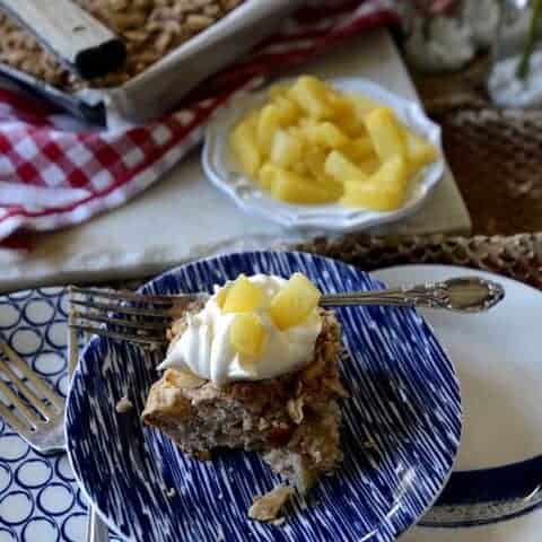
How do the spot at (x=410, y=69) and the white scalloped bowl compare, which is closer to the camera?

The white scalloped bowl

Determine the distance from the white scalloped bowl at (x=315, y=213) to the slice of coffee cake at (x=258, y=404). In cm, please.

14.6cm

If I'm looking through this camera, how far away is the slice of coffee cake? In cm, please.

68.4cm

